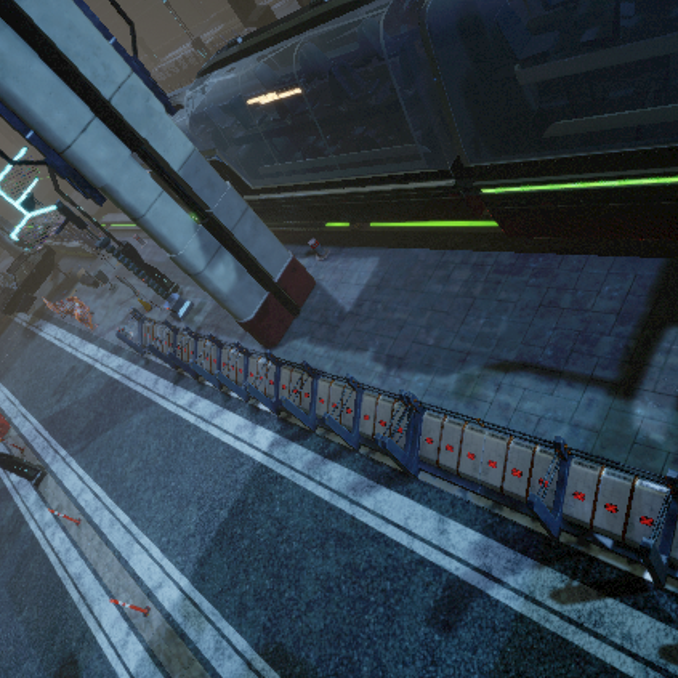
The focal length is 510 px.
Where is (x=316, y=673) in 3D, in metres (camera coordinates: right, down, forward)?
(-0.40, 5.23, 8.02)

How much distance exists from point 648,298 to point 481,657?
6.02 metres

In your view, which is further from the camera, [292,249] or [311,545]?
[292,249]

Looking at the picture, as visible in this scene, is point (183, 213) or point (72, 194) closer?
point (183, 213)

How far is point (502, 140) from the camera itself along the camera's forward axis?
10.2 metres

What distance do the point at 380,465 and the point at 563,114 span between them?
7.37 metres

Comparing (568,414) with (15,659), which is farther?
(15,659)

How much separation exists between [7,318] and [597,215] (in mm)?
29385

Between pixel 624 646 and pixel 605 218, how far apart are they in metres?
6.46

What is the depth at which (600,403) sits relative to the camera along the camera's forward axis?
838 centimetres

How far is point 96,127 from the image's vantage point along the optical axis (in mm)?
8926

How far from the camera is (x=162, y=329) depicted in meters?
15.2

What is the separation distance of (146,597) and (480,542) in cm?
714

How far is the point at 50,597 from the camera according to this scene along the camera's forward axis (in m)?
12.1

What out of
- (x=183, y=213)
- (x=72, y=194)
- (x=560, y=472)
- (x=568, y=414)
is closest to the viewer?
(x=560, y=472)

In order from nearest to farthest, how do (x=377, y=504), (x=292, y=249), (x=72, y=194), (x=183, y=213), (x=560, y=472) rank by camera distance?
(x=560, y=472)
(x=377, y=504)
(x=183, y=213)
(x=292, y=249)
(x=72, y=194)

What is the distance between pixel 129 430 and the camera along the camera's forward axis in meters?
14.4

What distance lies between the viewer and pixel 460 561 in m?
7.99

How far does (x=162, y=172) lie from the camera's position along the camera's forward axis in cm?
991

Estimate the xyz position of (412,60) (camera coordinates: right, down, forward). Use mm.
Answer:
(1212, -4878, 9255)

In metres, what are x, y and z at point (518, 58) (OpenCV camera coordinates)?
(2.58, -4.17, 8.08)

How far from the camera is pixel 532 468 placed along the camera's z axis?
7.67 metres

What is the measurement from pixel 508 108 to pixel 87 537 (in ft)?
45.3
